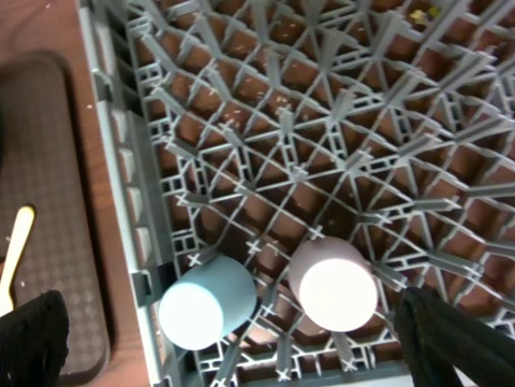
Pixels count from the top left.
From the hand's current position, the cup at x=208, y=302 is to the left.
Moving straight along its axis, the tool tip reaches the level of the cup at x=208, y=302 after 5.8 inches.
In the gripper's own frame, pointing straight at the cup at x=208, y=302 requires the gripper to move down.
